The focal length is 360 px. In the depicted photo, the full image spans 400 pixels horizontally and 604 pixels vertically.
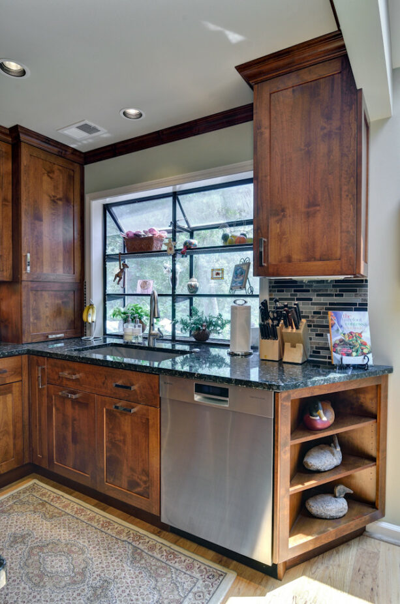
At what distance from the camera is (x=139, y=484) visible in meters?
2.08

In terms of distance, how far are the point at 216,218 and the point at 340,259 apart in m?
1.25

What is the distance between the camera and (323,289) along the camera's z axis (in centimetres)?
219

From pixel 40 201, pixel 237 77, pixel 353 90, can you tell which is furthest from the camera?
pixel 40 201

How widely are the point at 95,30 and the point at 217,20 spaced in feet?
1.93

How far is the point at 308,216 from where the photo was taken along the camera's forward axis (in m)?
1.90

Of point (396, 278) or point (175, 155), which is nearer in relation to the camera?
point (396, 278)

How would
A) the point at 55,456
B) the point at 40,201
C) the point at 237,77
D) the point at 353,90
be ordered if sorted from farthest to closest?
the point at 40,201 > the point at 55,456 > the point at 237,77 > the point at 353,90

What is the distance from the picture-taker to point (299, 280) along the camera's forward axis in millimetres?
2264

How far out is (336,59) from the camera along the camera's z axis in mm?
1814

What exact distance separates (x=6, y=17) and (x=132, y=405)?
2.01 meters

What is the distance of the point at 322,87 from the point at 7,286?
104 inches

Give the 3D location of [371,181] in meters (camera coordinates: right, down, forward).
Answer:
(0.96, -0.68, 2.04)

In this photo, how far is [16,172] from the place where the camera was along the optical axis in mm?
2848

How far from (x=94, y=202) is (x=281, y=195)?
6.42 ft

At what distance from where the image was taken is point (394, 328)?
6.54ft

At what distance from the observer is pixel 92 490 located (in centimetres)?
238

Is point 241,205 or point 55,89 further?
point 241,205

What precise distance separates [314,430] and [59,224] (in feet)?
8.44

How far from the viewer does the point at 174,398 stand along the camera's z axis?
1914mm

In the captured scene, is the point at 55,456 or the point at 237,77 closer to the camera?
the point at 237,77

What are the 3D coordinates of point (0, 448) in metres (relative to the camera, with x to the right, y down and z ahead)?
(-1.36, 1.00, 2.48)

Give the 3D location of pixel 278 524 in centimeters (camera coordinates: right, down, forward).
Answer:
(35, 100, 163)
